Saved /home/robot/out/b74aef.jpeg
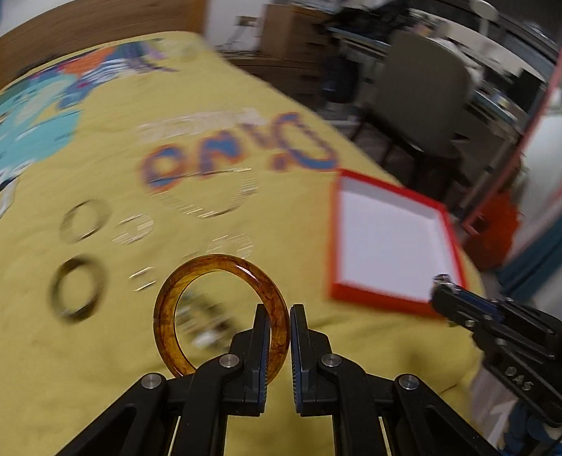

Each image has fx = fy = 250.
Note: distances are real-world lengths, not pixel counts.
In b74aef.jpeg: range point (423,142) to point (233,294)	928 millimetres.
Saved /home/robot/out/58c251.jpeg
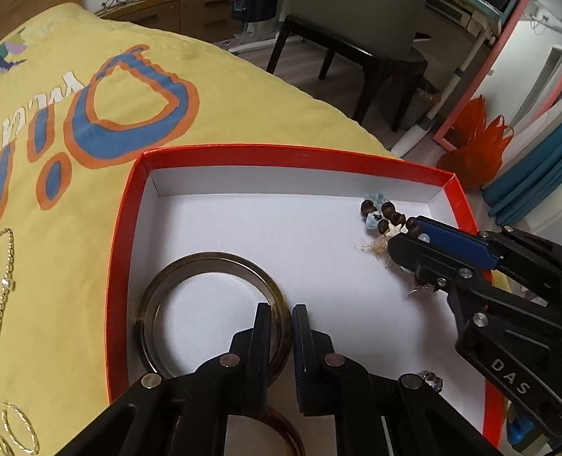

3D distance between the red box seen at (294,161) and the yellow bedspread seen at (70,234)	144 millimetres.
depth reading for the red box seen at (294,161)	132 millimetres.
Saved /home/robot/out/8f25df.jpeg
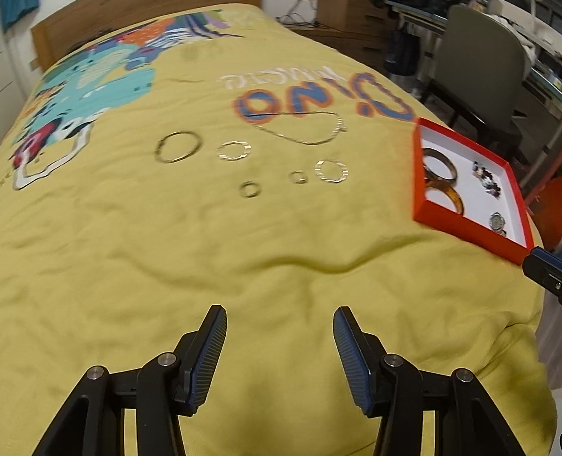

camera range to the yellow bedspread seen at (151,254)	229 millimetres.
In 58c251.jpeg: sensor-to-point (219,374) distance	67 millimetres.
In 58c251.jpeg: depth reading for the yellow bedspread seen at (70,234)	116 millimetres.
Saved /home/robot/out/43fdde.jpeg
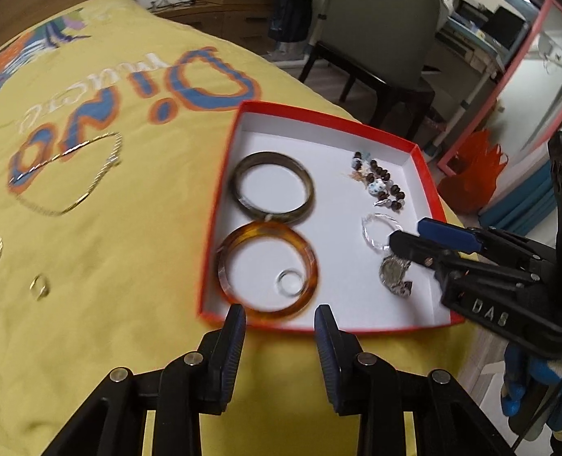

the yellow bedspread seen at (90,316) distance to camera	132 millimetres.
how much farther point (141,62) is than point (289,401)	187 millimetres.
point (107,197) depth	181 millimetres.
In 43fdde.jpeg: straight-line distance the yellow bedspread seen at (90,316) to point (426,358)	269 millimetres.
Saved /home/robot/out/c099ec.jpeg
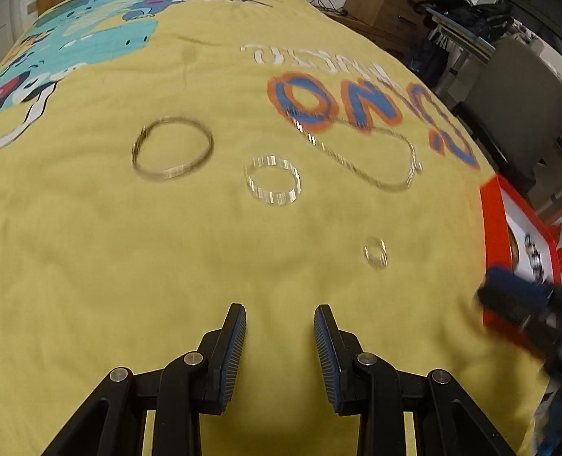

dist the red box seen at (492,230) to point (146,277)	336 millimetres.
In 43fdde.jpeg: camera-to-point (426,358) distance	167 millimetres.
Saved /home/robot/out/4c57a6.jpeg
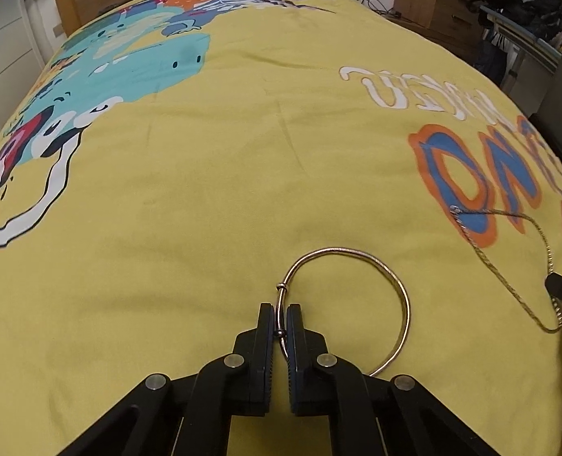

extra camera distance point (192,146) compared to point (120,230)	33 millimetres.
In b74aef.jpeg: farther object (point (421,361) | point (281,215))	Point (281,215).
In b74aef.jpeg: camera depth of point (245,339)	89 millimetres.
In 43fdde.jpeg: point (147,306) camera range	149 millimetres.
